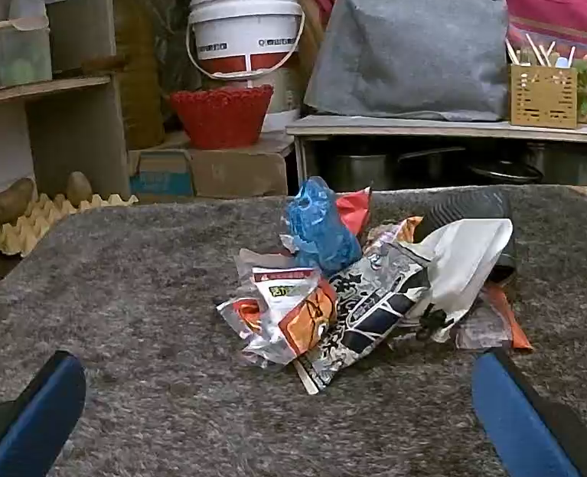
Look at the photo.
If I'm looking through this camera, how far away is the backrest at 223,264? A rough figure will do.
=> I'd need a view that shows the backrest, and this one doesn't.
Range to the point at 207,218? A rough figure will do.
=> 0.57 metres
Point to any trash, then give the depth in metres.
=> 353,286, 0.32 metres
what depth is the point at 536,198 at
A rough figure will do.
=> 0.57 metres
